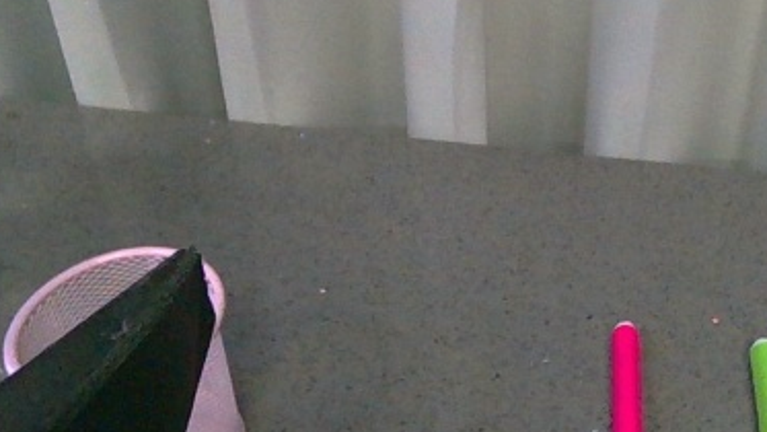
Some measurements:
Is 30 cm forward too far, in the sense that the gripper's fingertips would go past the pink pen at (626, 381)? Yes
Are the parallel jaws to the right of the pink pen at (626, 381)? No
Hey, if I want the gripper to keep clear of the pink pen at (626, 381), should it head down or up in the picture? Up
